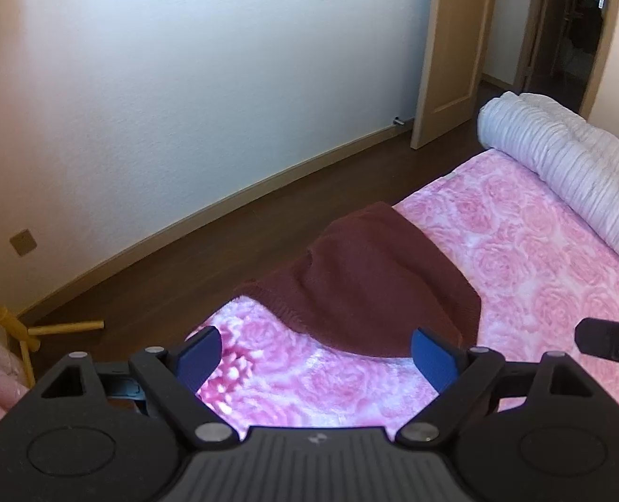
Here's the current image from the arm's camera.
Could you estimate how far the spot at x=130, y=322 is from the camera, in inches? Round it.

Around 41in.

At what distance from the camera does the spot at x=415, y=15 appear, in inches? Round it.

Somewhere near 53in.

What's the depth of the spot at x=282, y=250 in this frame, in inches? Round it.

Maybe 50in.

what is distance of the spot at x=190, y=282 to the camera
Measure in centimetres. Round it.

The depth is 117cm.

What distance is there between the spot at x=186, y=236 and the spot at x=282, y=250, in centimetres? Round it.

~38cm

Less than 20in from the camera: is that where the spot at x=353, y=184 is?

no

